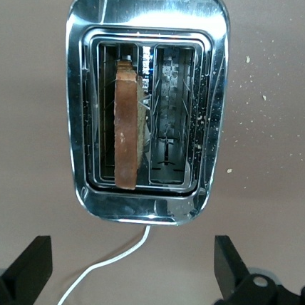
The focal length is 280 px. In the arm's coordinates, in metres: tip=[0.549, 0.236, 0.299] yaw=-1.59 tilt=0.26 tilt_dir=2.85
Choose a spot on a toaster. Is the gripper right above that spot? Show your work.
Toaster: at (147, 101)
Where the gripper would land: (149, 157)
Error right in the picture ≈ 0.000 m
Error up in the picture ≈ 0.058 m
Picture right, in the arm's axes = (cos(yaw), sin(yaw)) = (cos(-1.59), sin(-1.59)) = (-0.019, -1.000)
Picture up, in the arm's axes = (-sin(yaw), cos(yaw)) = (1.000, -0.019)
Move = error right · picture right + error up · picture up = 0.000 · (-0.019, -1.000) + 0.058 · (1.000, -0.019) = (0.058, -0.001) m
Goal = tip + move = (0.549, 0.236) + (0.058, -0.001) = (0.607, 0.235) m
Length of the move = √(0.058² + (-0.001)²) = 0.058 m
Lined up (within 0.02 m)? 0.058 ≥ 0.02, so no
